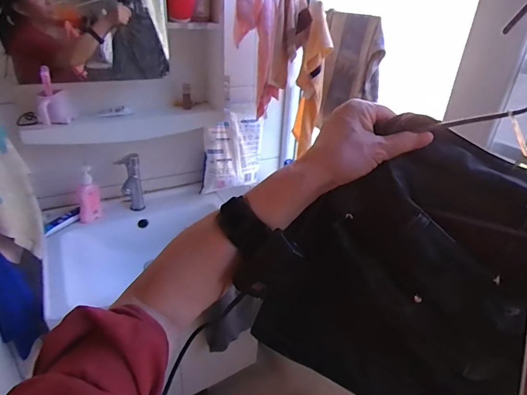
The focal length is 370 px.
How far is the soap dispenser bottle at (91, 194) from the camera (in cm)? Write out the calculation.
Endpoints: (87, 165), (90, 222)
True size ~ 17.9 cm
Size in pixels = sqrt((90 - 87)**2 + (222 - 165)**2) = 57 px
Distance = focal length * true size / size in pixels = 370 * 17.9 / 57 = 116.2 cm
